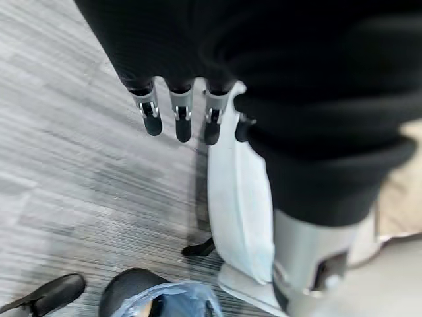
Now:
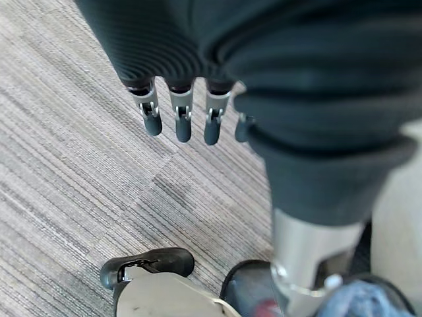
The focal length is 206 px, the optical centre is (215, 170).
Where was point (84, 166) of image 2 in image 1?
out of view
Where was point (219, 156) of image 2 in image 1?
[103, 153]
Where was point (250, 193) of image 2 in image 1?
[143, 176]
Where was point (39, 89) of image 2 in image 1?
out of view
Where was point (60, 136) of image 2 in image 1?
out of view
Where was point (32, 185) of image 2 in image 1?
out of view
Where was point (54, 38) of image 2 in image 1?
out of view
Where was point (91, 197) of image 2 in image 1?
out of view
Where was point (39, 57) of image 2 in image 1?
out of view
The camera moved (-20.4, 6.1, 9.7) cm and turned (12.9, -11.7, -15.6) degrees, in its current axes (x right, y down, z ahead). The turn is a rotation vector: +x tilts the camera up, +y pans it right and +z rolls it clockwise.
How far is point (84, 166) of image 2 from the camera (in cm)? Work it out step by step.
In image 1: out of view, so can't triangulate
Depth by eye ≈ 50.8 cm
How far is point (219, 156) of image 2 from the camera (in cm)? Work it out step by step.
In image 1: (103, 153)
Lens distortion: small
With the camera's turn undone = (103, 153) rotated by (-12.9, 11.7, 15.6) degrees = (155, 177)
Parallax in x = 155 − 219 = -64 px
Pixels from centre = 155 − 215 = -60 px
Depth = (focal length × move right − pixels from centre × move ahead) ÷ parallax = (206 × (-20.4) − (-60) × 9.7) ÷ (-64) = (-4202.4 − (-582)) ÷ (-64) = -3620.4 ÷ (-64) = 56.6 cm
